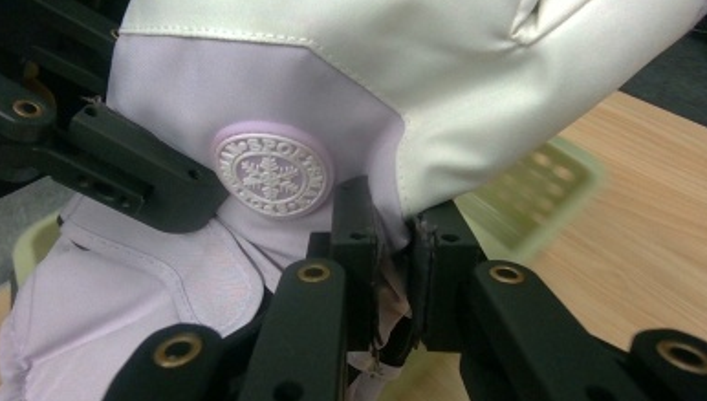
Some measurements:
> From where this photo was taken, how far away is pixel (652,184)? (in m) Number only.
0.319
> What's the z-distance of pixel (76,176) from the camera? (in m) Number only.
0.095
> What distance is pixel (649,314) from the camera at? (in m) Number only.
0.259
> For this image, determine the depth of pixel (268,279). (in m) Number only.
0.105
